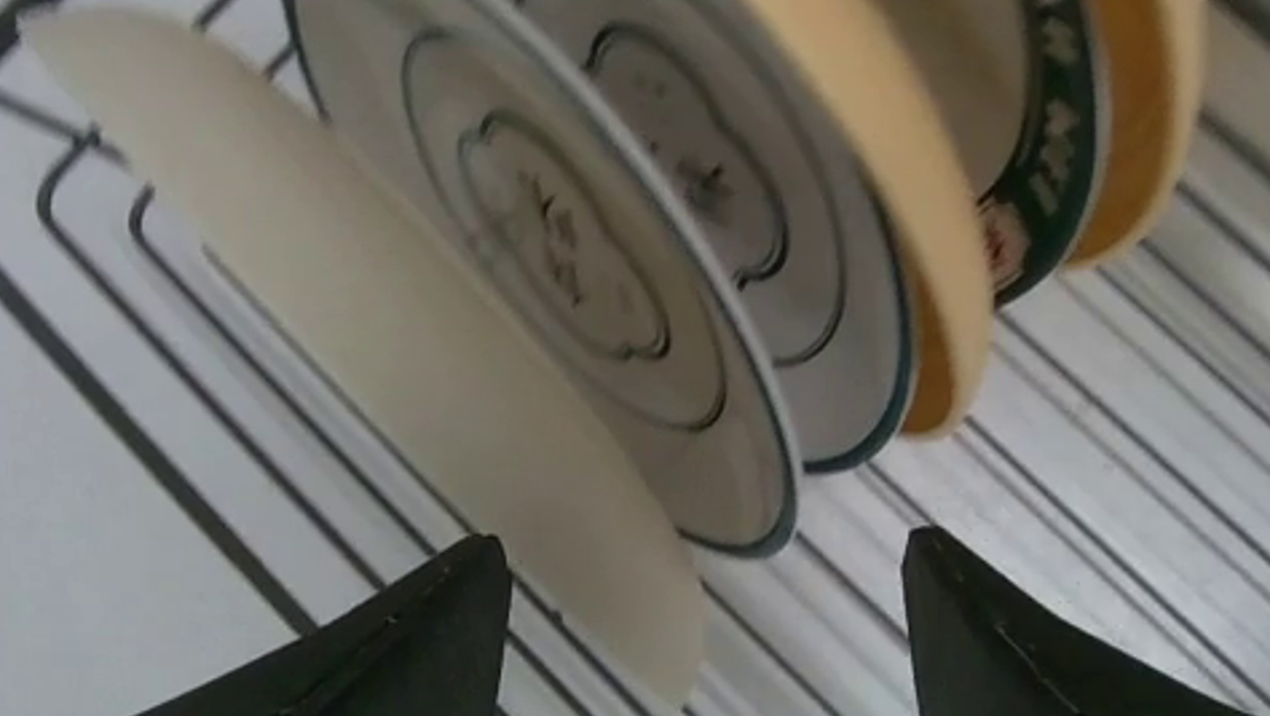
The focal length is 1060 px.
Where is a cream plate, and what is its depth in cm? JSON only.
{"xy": [365, 280], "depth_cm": 18.2}
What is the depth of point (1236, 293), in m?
0.34
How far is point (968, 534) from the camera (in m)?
0.34
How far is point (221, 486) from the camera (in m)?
0.36
